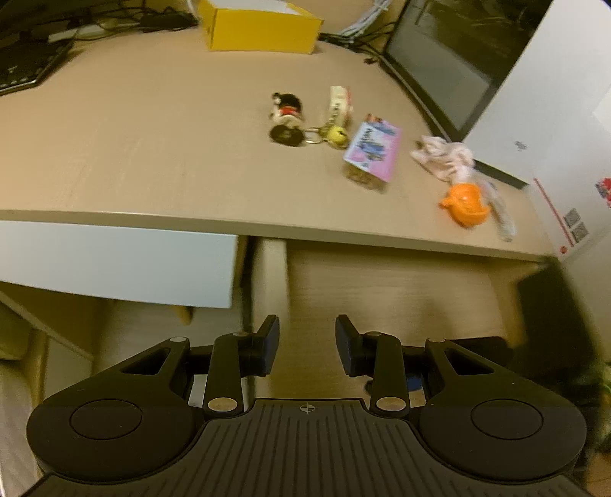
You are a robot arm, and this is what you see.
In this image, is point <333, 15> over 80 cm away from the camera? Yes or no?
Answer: No
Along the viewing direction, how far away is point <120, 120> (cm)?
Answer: 21.8 cm.
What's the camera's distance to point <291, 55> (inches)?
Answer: I'd estimate 15.9 in.
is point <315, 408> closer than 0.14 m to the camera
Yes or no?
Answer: Yes
